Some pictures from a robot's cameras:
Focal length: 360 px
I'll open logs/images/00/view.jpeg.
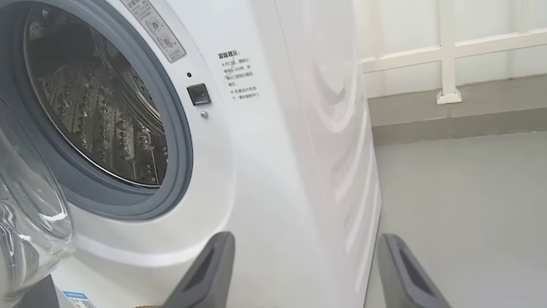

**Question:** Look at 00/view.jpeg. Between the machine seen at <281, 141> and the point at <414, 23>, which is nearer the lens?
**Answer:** the machine seen at <281, 141>

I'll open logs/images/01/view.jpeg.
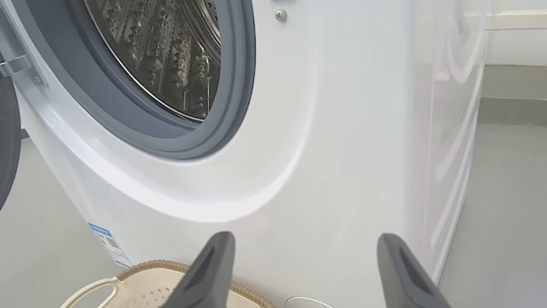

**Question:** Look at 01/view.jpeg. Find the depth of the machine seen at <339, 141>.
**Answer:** 28.6 cm

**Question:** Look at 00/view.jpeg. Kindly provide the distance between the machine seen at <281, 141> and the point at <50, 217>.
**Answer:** 25.6 cm

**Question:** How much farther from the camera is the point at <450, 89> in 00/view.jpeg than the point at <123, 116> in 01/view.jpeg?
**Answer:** 67.3 cm

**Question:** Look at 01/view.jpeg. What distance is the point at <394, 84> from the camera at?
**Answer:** 24.2 cm

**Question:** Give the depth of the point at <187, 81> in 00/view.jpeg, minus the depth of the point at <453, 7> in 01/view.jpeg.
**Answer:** 10.9 cm

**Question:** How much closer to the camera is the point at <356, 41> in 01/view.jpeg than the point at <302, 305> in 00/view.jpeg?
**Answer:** 25.8 cm

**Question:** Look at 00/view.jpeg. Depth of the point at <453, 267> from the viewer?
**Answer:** 66.4 cm

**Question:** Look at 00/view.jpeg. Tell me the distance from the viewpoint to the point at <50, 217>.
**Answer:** 38.5 cm

